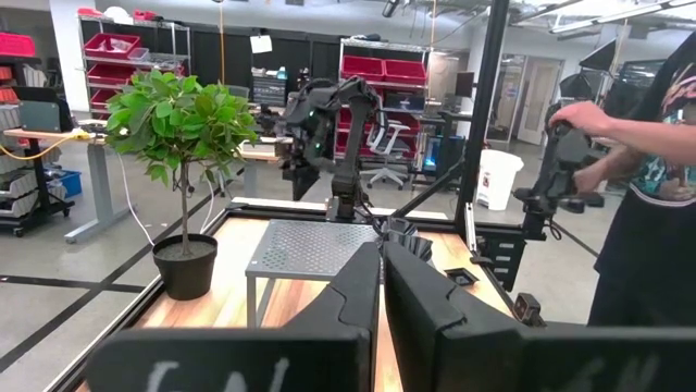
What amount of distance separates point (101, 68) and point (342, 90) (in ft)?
15.416

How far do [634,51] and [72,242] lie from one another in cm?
661.1

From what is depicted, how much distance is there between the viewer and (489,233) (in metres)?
1.113

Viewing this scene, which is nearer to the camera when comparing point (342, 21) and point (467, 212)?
point (467, 212)

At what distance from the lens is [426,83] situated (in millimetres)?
4397

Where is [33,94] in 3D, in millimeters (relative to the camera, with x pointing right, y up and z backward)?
(-1928, 640, -2115)

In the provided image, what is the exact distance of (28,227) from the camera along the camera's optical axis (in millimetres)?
2517

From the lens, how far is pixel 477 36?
4.574m

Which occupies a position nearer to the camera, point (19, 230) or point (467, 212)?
point (467, 212)

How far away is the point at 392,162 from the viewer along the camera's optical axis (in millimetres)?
4311

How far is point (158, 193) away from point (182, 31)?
84.58 inches

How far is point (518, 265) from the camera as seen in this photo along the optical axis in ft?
3.780

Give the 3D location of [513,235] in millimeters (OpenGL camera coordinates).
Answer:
(519, -114, -1118)

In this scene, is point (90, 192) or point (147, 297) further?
point (90, 192)

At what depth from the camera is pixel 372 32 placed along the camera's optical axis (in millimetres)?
4558

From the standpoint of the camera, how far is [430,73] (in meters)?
4.555

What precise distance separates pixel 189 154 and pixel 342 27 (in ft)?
14.794
